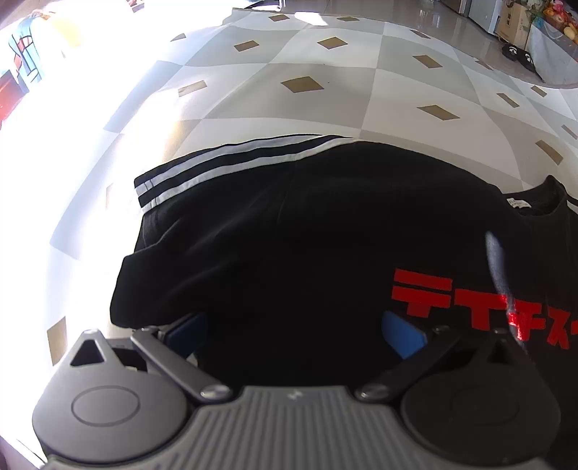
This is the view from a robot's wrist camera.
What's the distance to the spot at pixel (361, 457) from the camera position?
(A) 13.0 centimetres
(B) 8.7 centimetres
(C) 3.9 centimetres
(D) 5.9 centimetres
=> C
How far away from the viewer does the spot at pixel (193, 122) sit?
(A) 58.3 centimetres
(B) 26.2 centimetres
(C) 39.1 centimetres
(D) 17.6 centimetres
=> B
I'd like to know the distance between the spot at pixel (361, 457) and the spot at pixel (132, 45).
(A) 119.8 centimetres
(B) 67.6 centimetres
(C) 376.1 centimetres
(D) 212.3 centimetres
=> B
